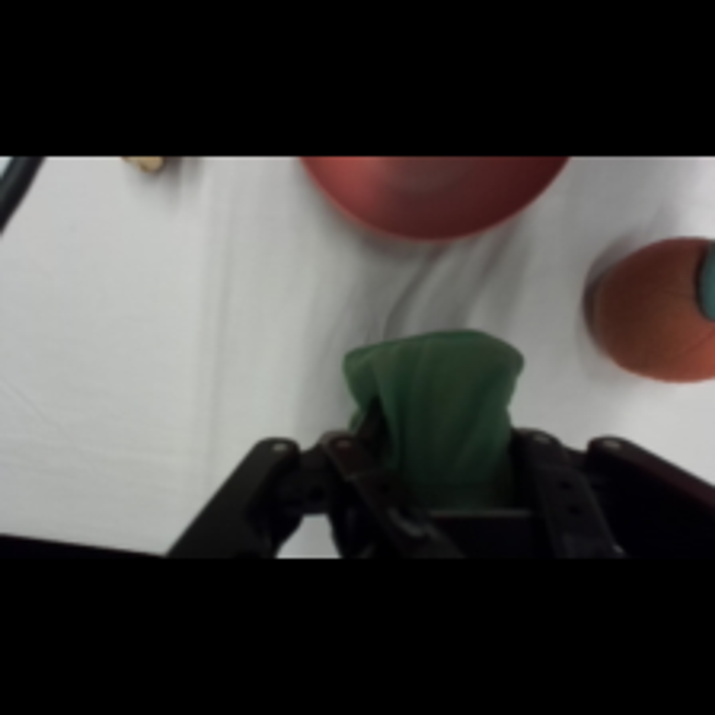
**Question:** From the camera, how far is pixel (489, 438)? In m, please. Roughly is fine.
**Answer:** about 0.13 meters

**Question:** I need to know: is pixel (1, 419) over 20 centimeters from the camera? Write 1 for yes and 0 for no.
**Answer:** 1

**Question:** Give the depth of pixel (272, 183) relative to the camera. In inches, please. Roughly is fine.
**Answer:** about 11 inches

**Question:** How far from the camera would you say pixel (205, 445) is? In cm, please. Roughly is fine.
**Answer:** about 33 centimeters

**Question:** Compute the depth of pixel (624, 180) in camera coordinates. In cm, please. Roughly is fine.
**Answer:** about 28 centimeters

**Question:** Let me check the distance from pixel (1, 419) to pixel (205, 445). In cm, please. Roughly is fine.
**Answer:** about 18 centimeters

